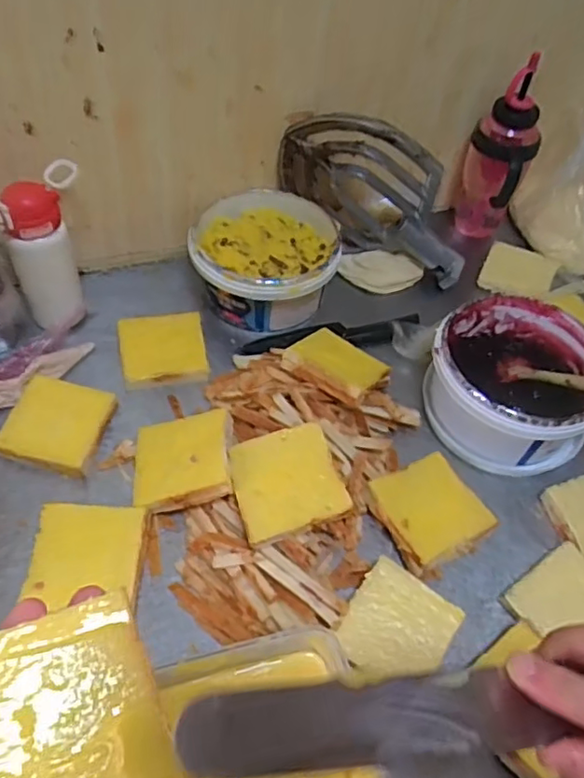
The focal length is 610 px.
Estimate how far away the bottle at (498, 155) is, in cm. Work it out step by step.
Edges: (540, 60), (455, 222)
True span ≈ 28.0 cm
Apparent span = √((540 − 455)² + (222 − 60)²) = 183 px
Depth = focal length × true span ÷ apparent span = 610 × 28.0 ÷ 183 = 93.3 cm
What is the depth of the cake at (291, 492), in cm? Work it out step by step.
Edges: (236, 502), (337, 469)
True span ≈ 11.3 cm
Apparent span = √((337 − 236)² + (502 − 469)²) = 106 px
Depth = focal length × true span ÷ apparent span = 610 × 11.3 ÷ 106 = 65.0 cm
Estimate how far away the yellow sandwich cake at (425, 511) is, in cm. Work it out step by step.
Edges: (403, 468), (461, 552)
True span ≈ 11.5 cm
Apparent span = √((461 − 403)² + (552 − 468)²) = 102 px
Depth = focal length × true span ÷ apparent span = 610 × 11.5 ÷ 102 = 68.8 cm
